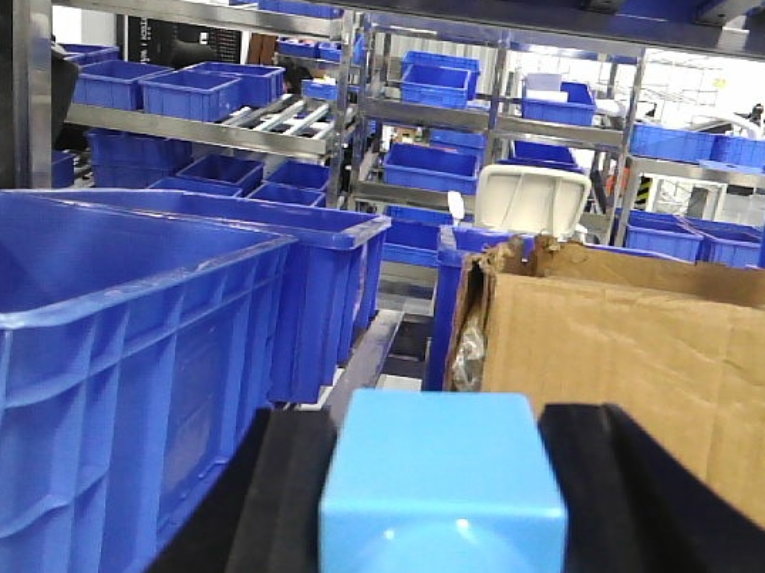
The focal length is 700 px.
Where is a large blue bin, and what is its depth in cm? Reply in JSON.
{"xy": [122, 367], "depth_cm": 30.5}
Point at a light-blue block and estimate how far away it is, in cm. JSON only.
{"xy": [444, 511], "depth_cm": 8.4}
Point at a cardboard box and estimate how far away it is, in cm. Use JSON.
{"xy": [751, 368], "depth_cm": 31.4}
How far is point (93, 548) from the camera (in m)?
0.306
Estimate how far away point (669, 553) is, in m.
0.080
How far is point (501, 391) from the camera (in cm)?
32.9
